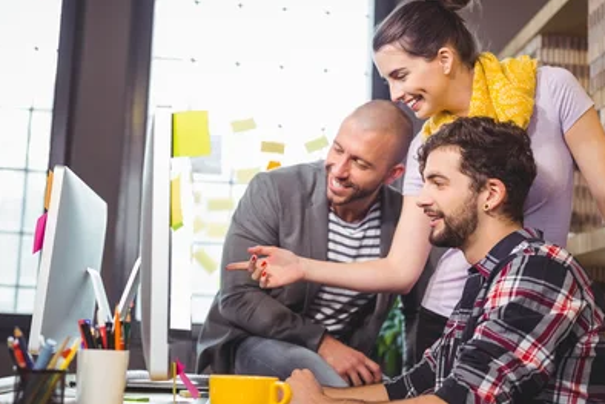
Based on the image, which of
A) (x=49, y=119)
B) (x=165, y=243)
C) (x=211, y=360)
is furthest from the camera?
(x=49, y=119)

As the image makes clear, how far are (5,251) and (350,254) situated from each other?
7.12ft

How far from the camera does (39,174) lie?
3891mm

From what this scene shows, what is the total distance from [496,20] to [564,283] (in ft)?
9.70

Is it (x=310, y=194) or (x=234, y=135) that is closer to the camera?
(x=310, y=194)

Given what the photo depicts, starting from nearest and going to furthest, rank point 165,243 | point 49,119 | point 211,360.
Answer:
point 165,243 → point 211,360 → point 49,119

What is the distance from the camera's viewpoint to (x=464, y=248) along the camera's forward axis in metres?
1.44

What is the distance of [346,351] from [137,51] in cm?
237

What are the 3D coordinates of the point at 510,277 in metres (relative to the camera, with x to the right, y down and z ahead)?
(0.29, 0.10, 1.25)

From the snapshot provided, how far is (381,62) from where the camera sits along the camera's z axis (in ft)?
6.39

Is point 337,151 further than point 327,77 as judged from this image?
No

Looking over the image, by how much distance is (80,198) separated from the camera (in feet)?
5.20

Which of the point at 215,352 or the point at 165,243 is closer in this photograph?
the point at 165,243

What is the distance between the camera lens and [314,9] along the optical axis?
13.6 feet

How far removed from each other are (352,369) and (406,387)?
37 cm

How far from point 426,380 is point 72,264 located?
633 millimetres

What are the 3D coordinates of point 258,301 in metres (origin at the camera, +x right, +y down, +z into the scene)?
(-0.10, 0.23, 2.05)

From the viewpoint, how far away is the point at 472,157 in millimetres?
1431

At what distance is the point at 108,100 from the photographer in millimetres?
3835

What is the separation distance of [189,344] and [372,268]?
1.71 metres

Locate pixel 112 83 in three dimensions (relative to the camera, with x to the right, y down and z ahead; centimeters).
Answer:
(-80, -50, 385)

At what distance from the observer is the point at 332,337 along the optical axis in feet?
6.80

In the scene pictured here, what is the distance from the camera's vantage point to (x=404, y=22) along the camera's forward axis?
1.92 meters
